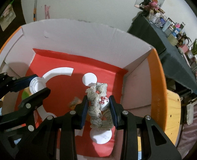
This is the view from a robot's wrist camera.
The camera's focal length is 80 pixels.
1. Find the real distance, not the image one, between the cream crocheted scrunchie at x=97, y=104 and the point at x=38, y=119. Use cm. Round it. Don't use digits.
thirteen centimetres
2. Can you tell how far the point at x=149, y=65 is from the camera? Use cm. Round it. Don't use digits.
ten centimetres
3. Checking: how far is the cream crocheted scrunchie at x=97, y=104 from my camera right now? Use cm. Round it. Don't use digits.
ten centimetres
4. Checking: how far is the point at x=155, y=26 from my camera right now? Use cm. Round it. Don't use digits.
forty-two centimetres
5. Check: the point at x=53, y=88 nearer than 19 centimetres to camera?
yes
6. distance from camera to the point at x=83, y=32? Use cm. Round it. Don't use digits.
ten centimetres
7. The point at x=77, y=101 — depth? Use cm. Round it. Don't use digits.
fourteen centimetres
